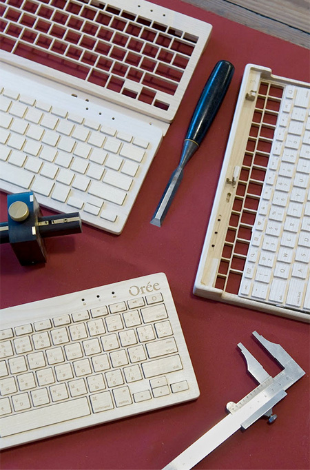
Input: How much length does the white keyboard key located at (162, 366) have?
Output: Roughly 40 millimeters.
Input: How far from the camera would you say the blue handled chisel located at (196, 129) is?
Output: Roughly 885 millimeters.
